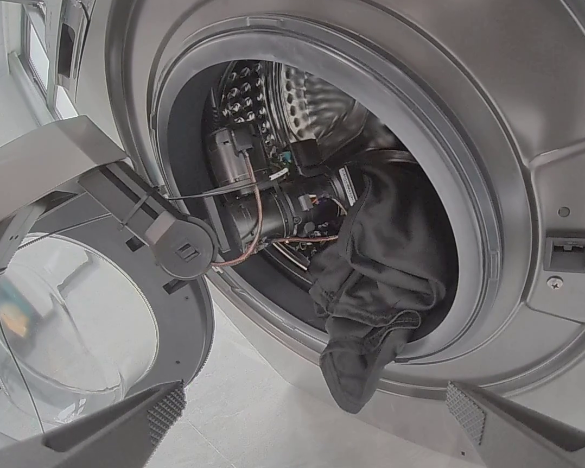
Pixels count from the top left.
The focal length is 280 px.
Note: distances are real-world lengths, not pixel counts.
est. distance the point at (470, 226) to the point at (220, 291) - 37 centimetres
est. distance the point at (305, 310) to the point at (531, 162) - 30 centimetres
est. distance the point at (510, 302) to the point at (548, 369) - 7 centimetres
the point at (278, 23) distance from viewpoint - 11 centimetres
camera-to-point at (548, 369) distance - 13 centimetres
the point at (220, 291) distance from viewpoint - 42 centimetres
